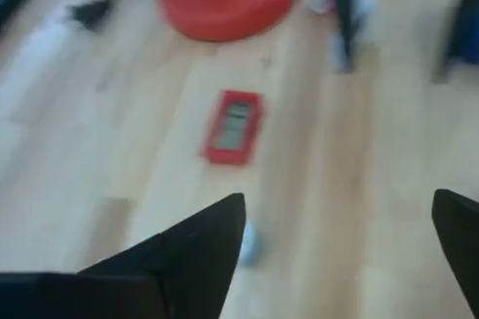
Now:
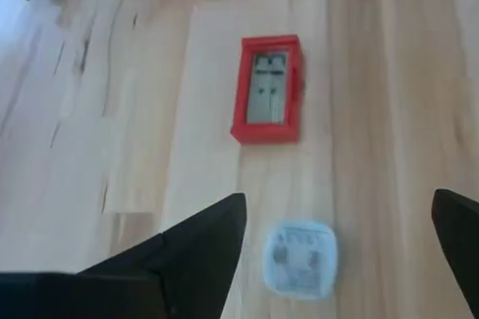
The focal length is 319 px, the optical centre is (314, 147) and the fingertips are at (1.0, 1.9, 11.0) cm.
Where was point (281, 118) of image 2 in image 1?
[238, 148]
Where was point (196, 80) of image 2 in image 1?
[185, 112]
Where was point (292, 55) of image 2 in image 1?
[253, 107]
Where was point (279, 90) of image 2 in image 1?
[240, 129]
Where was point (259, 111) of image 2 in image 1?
[224, 141]
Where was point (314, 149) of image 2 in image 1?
[257, 173]
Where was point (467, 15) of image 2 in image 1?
[380, 98]
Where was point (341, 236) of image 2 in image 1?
[260, 235]
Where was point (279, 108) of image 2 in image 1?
[239, 141]
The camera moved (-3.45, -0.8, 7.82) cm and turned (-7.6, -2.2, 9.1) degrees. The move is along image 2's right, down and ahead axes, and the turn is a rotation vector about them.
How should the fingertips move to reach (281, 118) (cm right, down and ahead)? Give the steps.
In image 1: (238, 148)
Lens distortion: small
Without the rotation = (238, 148) rotated by (7.6, 2.2, -9.1) degrees = (248, 117)
Disparity in x = 248 - 281 = -33 px
Pixels from centre = 248 - 314 = -66 px
Depth = (focal length · move right - pixels from centre · move ahead) / disparity = (319 · (-3.45) - (-66) · 7.82) / (-33) = (-1100.55 - (-516.12)) / (-33) = -584.43 / (-33) = 17.7 cm
Right of the camera = (x - centre x) · depth / focal length = (281 - 314) · 17.7 / 319 = -1.8 cm
Down from the camera = (y - centre y) · depth / focal length = (118 - 147) · 17.7 / 319 = -1.6 cm
Offset = (right, down, depth) - fingertips = (-1.8, -1.6, 17.7) - (1.0, 1.9, 11.0) = (-2.8, -3.5, 6.7) cm
Between the fingers? no
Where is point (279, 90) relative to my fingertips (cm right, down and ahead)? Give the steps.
In image 1: (240, 129)
Lens distortion: small
Without the rotation = (240, 129) rotated by (7.6, 2.2, -9.1) degrees = (247, 98)
Disparity in x = 247 - 279 = -32 px
Pixels from centre = 247 - 314 = -67 px
Depth = (focal length · move right - pixels from centre · move ahead) / disparity = (319 · (-3.45) - (-67) · 7.82) / (-32) = (-1100.55 - (-523.94)) / (-32) = -576.61 / (-32) = 18.0 cm
Right of the camera = (x - centre x) · depth / focal length = (279 - 314) · 18.0 / 319 = -2.0 cm
Down from the camera = (y - centre y) · depth / focal length = (90 - 147) · 18.0 / 319 = -3.2 cm
Offset = (right, down, depth) - fingertips = (-2.0, -3.2, 18.0) - (1.0, 1.9, 11.0) = (-3.0, -5.1, 7.0) cm
Between the fingers? no
